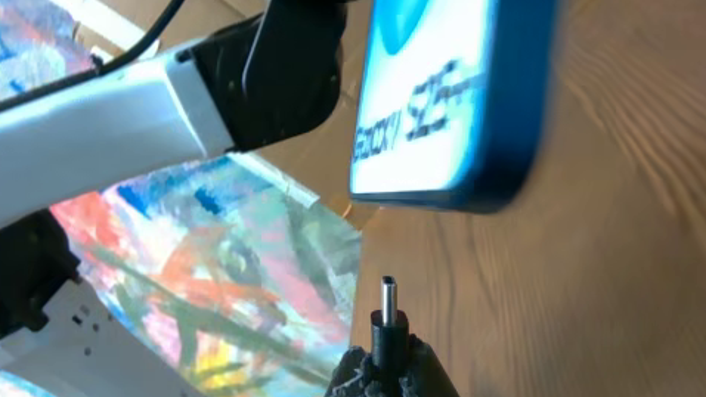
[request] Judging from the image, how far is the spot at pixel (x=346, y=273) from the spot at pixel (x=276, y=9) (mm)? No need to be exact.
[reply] 871
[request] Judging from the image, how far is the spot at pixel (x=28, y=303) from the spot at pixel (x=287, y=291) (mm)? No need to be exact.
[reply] 787
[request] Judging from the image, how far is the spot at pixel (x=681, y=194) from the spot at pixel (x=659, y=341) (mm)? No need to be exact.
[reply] 123
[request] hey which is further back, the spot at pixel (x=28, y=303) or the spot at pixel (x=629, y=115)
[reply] spot at pixel (x=629, y=115)
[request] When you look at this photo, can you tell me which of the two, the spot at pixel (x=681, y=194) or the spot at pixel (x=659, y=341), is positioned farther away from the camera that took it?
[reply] spot at pixel (x=681, y=194)
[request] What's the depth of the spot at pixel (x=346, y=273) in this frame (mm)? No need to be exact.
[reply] 1046
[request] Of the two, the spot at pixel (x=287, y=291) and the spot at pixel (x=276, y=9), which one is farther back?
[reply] spot at pixel (x=287, y=291)
